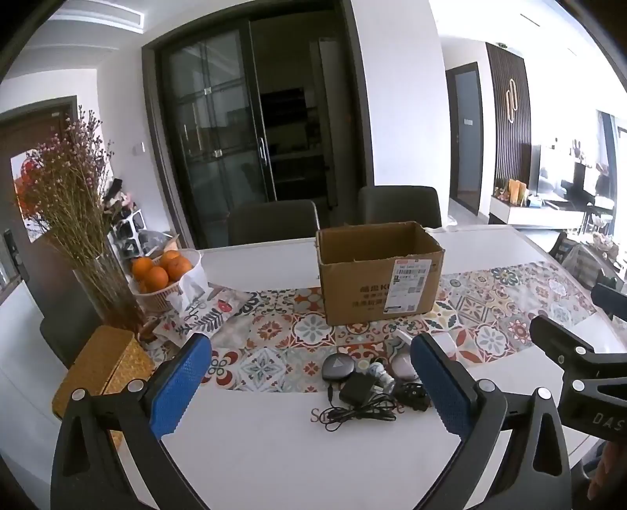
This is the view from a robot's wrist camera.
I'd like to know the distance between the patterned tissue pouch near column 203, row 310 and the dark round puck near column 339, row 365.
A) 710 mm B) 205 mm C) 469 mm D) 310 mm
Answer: D
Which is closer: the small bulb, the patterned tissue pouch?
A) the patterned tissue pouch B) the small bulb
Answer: B
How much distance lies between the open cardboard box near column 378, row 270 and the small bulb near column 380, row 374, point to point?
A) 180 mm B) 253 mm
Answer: A
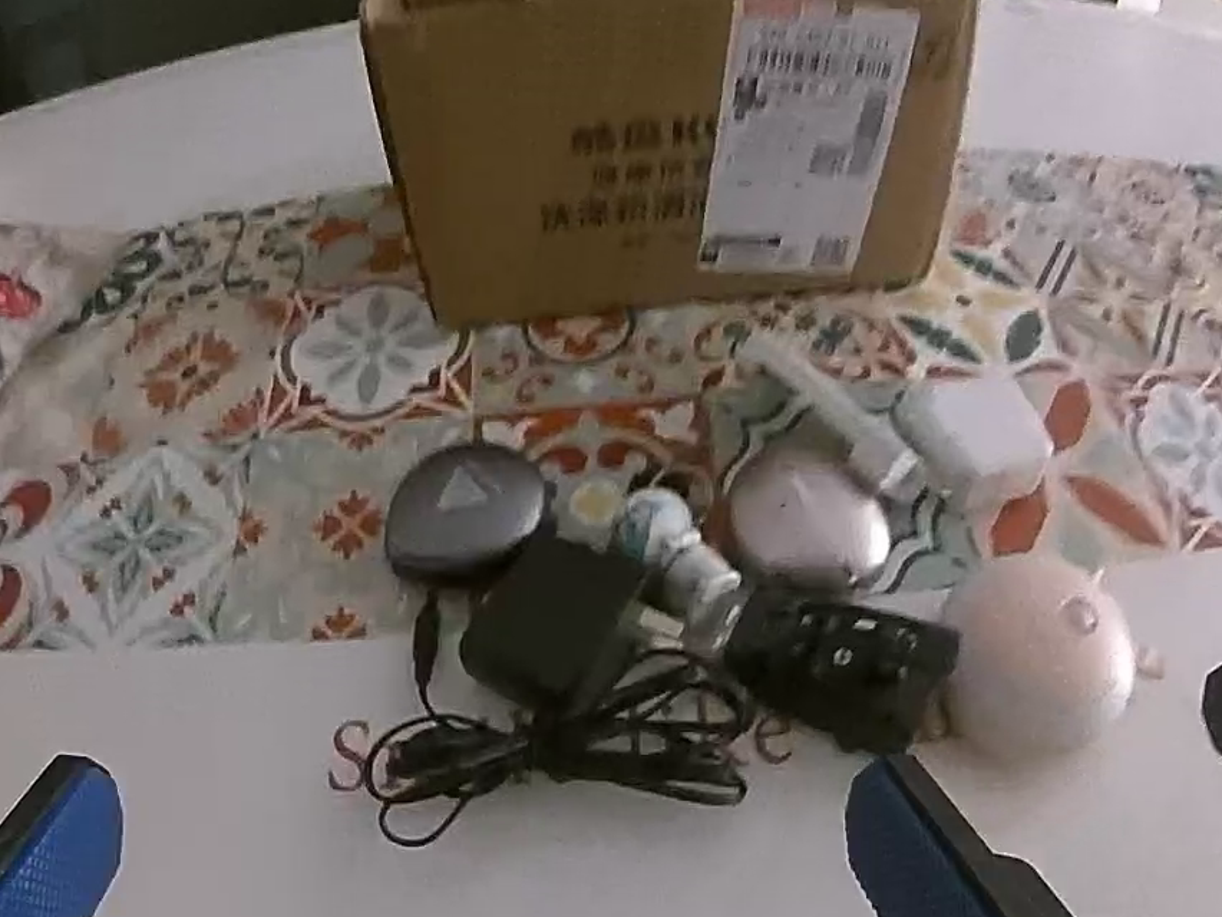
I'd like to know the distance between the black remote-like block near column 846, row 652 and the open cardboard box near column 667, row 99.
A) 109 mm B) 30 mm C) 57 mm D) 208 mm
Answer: D
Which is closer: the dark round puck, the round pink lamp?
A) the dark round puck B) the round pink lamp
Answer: B
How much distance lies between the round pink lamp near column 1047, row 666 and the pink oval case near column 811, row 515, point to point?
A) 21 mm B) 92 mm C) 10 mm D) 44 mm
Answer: B
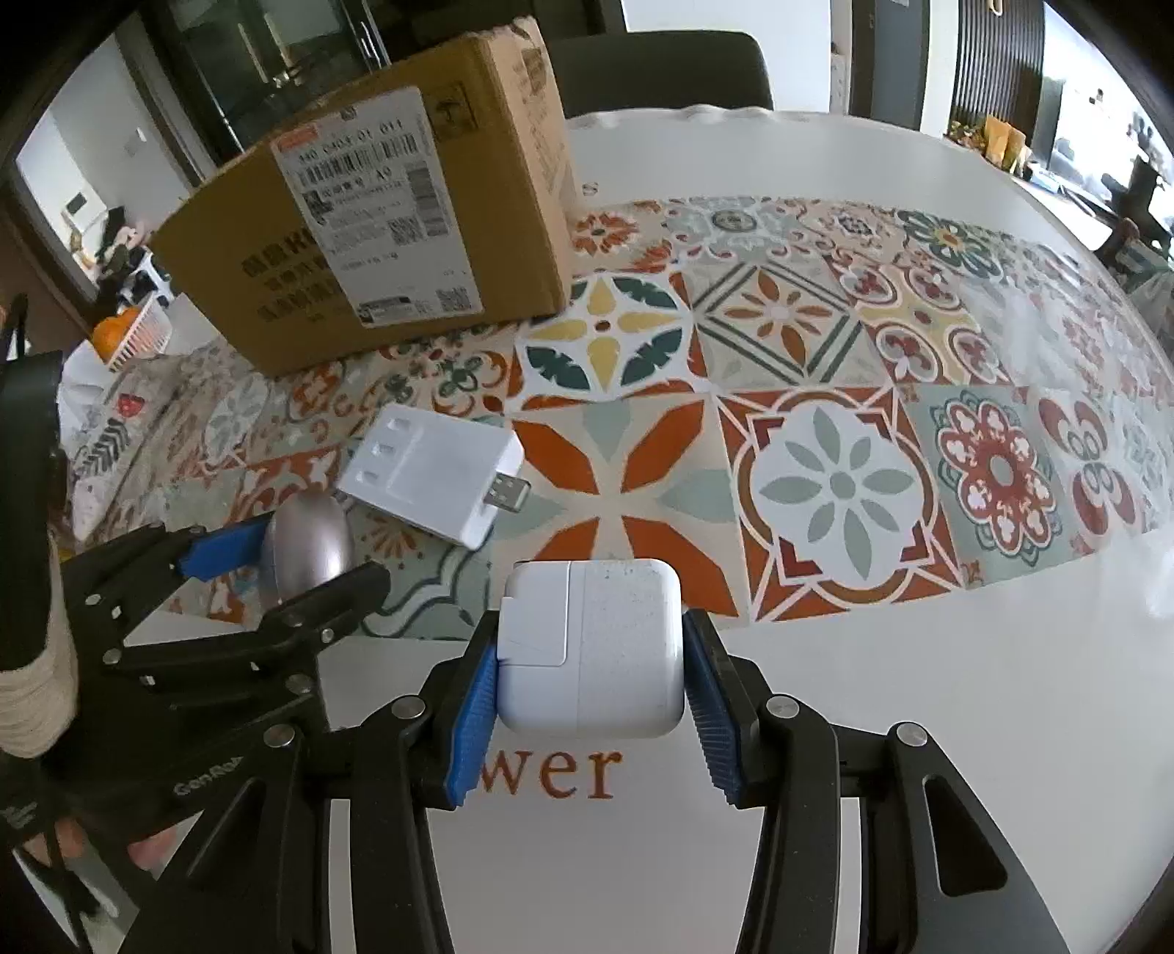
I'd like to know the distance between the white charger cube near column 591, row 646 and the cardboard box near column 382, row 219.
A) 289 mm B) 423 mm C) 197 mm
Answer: C
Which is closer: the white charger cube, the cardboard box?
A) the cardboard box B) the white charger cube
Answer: B
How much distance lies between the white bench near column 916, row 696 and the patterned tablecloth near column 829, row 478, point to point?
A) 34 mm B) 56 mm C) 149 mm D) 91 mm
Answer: D
